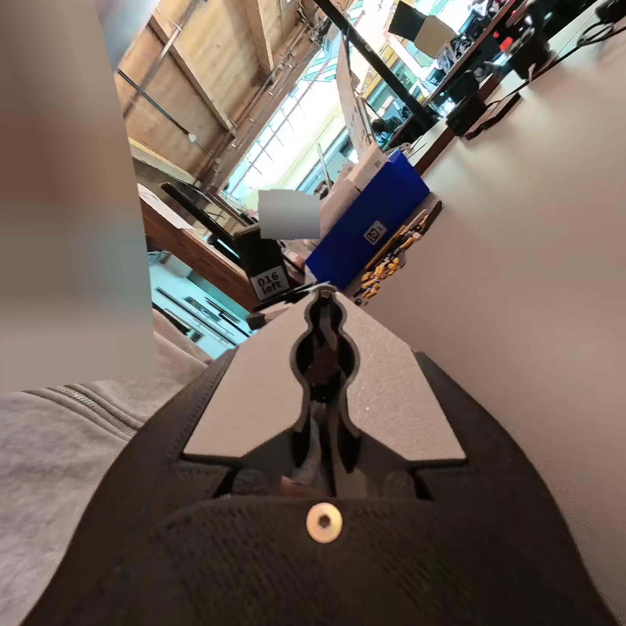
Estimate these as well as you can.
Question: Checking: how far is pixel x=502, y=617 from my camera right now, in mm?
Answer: It's about 38 mm away.

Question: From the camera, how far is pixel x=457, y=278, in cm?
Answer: 26.8 cm from the camera.

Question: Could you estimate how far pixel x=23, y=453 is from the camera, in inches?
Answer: Roughly 6.5 in.

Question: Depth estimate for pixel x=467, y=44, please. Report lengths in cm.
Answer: Its depth is about 240.0 cm.

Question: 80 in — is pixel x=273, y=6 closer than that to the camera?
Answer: no

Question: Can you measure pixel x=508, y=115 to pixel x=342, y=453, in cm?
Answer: Just about 63.2 cm.

